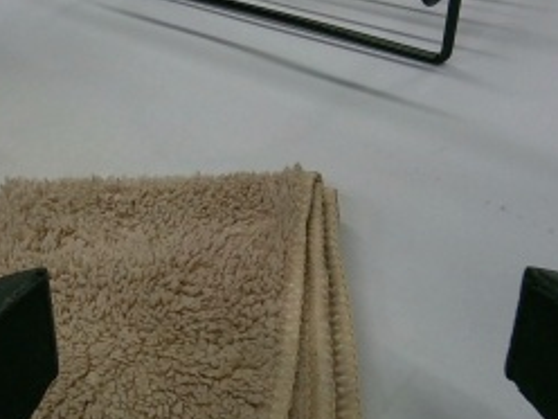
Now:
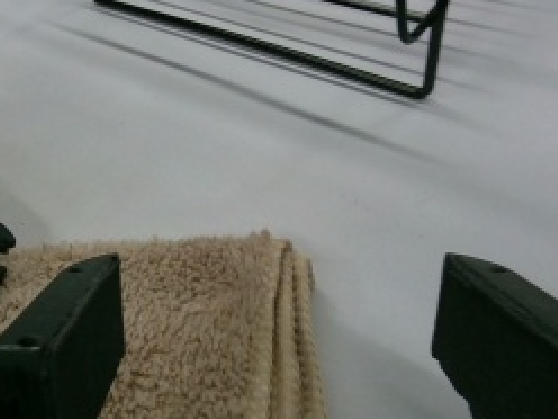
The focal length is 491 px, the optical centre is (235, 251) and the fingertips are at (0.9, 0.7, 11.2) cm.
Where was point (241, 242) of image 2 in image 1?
[277, 176]
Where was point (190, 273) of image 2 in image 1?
[231, 203]
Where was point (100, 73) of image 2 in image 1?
[141, 45]
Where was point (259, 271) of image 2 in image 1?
[293, 198]
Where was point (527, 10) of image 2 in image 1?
out of view
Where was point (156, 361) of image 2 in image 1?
[200, 272]
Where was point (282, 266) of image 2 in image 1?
[313, 194]
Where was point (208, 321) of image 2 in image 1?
[247, 241]
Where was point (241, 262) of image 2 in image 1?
[277, 193]
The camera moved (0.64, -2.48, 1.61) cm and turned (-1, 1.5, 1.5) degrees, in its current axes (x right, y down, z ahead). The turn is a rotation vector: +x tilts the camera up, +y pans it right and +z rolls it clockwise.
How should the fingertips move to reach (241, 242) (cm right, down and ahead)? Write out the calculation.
In image 1: (277, 176)
Lens distortion: small
With the camera's turn undone = (277, 176) rotated by (1, -1.5, -1.5) degrees = (262, 166)
Disparity in y = 166 − 242 = -76 px
Pixels from centre = 166 − 251 = -85 px
Depth = (focal length × move down − pixels from centre × move ahead) / disparity = (491 × (-2.48) − (-85) × 1.61) / (-76) = (-1217.68 − (-136.85)) / (-76) = -1080.83 / (-76) = 14.2 cm
Right of the camera = (x − centre x) × depth / focal length = (241 − 235) × 14.2 / 491 = 0.2 cm
Down from the camera = (y − centre y) × depth / focal length = (242 − 251) × 14.2 / 491 = -0.3 cm
Offset = (right, down, depth) − fingertips = (0.2, -0.3, 14.2) − (0.9, 0.7, 11.2) = (-0.7, -1.0, 3.0) cm
Between the fingers? no
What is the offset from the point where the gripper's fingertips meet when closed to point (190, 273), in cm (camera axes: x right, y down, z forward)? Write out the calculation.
In image 1: (231, 203)
Lens distortion: small
With the camera's turn undone = (231, 203) rotated by (1, -1.5, -1.5) degrees = (217, 195)
Disparity in y = 195 − 273 = -78 px
Pixels from centre = 195 − 251 = -56 px
Depth = (focal length × move down − pixels from centre × move ahead) / disparity = (491 × (-2.48) − (-56) × 1.61) / (-78) = (-1217.68 − (-90.16)) / (-78) = -1127.52 / (-78) = 14.5 cm
Right of the camera = (x − centre x) × depth / focal length = (190 − 235) × 14.5 / 491 = -1.3 cm
Down from the camera = (y − centre y) × depth / focal length = (273 − 251) × 14.5 / 491 = 0.6 cm
Offset = (right, down, depth) − fingertips = (-1.3, 0.6, 14.5) − (0.9, 0.7, 11.2) = (-2.2, -0.1, 3.3) cm
Between the fingers? no
